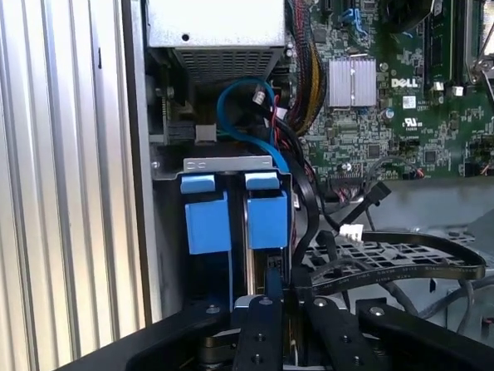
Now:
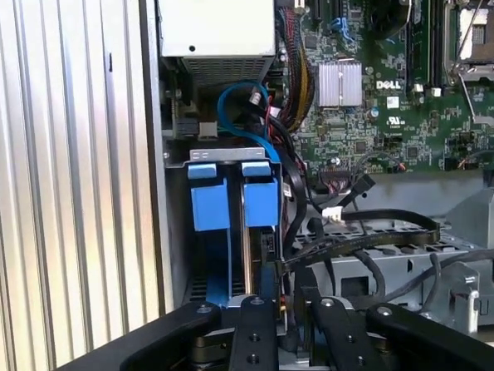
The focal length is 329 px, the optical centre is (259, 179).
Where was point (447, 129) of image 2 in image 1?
[468, 131]
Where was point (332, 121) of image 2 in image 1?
[343, 122]
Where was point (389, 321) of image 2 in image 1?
on the gripper
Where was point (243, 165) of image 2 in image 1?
[247, 176]
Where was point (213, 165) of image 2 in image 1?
[211, 177]
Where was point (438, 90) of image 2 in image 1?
[460, 88]
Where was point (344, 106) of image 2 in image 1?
[356, 107]
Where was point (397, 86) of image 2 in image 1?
[414, 84]
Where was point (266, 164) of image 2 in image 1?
[274, 175]
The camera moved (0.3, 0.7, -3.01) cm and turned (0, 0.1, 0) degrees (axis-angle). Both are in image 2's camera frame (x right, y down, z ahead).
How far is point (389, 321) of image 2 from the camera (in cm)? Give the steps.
In image 1: it moves with the camera, so can't triangulate
Estimated depth: about 10.1 cm
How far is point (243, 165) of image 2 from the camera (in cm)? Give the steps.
In image 1: (247, 176)
Lens distortion: small
Corrected for the turn = (247, 176) rotated by (0, -0.1, 0) degrees = (246, 176)
Shift in y = 176 - 165 = 11 px
Pixels from centre = 176 - 179 = -3 px
Depth = (focal length * move down - pixels from centre * move ahead) / shift = (329 * 0.7 - (-3) * (-3.01)) / 11 = (230.3 - 9.03) / 11 = 221.27 / 11 = 20.1 cm
